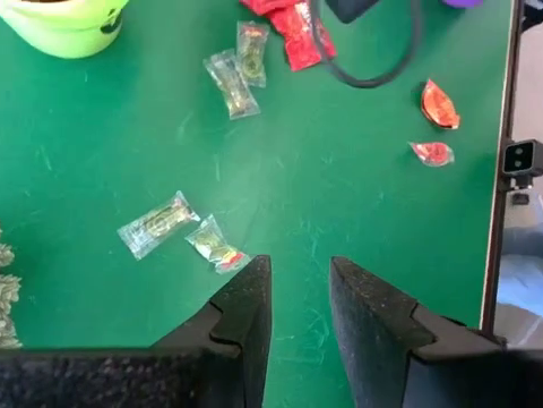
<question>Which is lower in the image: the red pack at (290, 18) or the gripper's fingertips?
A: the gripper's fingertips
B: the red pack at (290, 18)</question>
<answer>A</answer>
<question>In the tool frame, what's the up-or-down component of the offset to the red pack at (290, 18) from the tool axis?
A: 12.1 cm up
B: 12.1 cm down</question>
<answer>A</answer>
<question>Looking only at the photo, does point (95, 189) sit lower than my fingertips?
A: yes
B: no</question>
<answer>B</answer>
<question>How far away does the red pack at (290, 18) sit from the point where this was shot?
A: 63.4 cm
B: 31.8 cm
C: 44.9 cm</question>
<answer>C</answer>
